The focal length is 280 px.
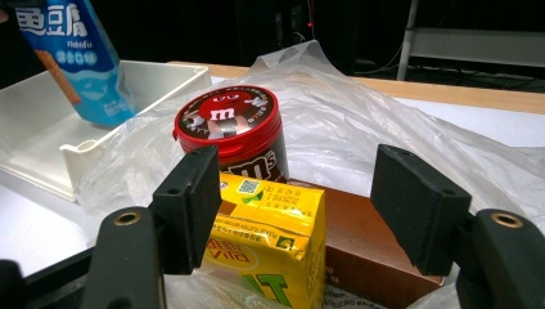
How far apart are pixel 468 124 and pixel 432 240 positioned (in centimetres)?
33.6

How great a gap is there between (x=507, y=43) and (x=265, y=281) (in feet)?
5.423

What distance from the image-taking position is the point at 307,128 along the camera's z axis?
0.300 m

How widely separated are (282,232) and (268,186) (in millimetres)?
29

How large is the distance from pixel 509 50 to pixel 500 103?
1253mm

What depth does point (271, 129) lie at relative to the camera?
15.9 centimetres

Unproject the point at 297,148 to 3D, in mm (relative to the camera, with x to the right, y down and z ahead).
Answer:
(33, -7, 318)

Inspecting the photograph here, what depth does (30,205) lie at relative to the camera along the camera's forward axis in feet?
1.041

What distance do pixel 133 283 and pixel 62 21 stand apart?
42.3 centimetres

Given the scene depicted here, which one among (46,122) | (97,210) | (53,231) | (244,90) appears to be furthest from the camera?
(46,122)

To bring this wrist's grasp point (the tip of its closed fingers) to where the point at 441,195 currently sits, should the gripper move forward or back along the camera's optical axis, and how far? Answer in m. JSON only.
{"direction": "back", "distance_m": 0.043}

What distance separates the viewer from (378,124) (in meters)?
0.216

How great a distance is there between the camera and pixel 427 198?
7.1 centimetres

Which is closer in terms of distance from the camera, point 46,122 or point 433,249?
point 433,249

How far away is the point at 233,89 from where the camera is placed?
18.6 cm

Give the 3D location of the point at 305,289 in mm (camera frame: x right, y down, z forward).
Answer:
(17, 62, 128)

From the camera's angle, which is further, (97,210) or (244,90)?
(97,210)

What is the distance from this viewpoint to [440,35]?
1357mm

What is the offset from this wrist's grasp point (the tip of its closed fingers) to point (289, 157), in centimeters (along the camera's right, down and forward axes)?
(1.5, 0.0, 20.3)

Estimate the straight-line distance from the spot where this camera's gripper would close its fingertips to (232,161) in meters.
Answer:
0.052

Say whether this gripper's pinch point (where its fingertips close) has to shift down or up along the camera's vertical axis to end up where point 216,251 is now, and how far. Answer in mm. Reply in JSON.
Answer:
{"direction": "down", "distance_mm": 45}

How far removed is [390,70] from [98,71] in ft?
5.811

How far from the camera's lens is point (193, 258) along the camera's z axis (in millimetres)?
73

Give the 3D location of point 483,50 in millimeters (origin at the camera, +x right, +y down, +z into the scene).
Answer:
(1022, -494, 1305)

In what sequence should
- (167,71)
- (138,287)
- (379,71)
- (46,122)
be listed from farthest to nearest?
(379,71) > (46,122) > (167,71) > (138,287)

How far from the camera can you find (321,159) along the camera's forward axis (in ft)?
0.997

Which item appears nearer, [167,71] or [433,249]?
[433,249]
